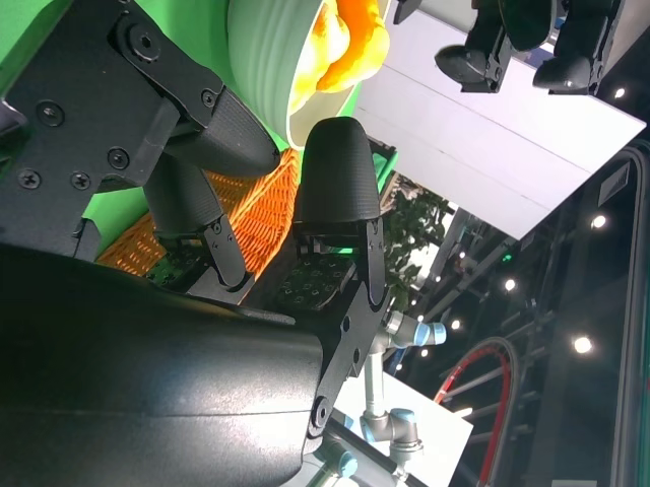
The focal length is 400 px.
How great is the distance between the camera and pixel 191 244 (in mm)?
131

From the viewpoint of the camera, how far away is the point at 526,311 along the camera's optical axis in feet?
16.399

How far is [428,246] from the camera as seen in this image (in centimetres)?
480.1

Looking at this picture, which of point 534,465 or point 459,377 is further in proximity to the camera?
point 459,377

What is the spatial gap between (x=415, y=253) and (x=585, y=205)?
2272 millimetres

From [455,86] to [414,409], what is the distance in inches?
74.90

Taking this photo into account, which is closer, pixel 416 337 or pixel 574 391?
pixel 416 337

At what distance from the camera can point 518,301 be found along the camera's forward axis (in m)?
5.382

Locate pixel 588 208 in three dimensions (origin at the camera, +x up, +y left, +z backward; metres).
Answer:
(0.419, -3.153, -4.791)

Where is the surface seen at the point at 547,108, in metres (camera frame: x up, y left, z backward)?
(0.783, -1.256, -2.268)

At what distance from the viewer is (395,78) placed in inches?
101.00

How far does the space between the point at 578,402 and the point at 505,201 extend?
199.6cm

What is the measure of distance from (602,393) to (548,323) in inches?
50.49

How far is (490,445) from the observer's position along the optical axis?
413.8 centimetres

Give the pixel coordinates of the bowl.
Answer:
(269,70)

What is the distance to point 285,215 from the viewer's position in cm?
53.3

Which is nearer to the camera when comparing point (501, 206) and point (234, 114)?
point (234, 114)

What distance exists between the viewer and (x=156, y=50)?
7.0 centimetres
